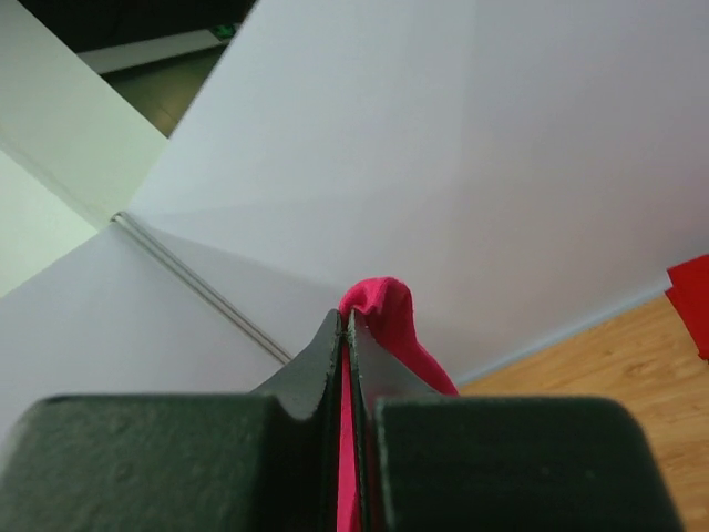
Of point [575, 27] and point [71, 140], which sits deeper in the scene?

point [71, 140]

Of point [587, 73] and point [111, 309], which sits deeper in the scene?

point [111, 309]

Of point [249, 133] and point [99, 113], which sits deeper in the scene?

point [99, 113]

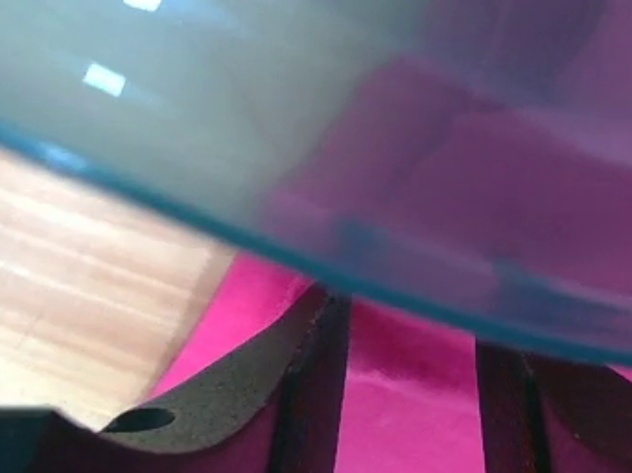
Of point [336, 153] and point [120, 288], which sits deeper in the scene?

point [120, 288]

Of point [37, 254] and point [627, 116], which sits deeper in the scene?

point [37, 254]

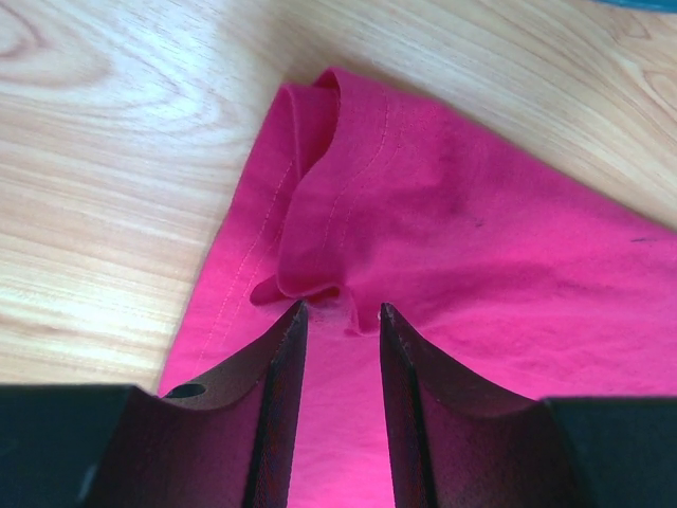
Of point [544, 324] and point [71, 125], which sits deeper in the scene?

point [544, 324]

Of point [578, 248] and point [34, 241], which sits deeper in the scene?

point [578, 248]

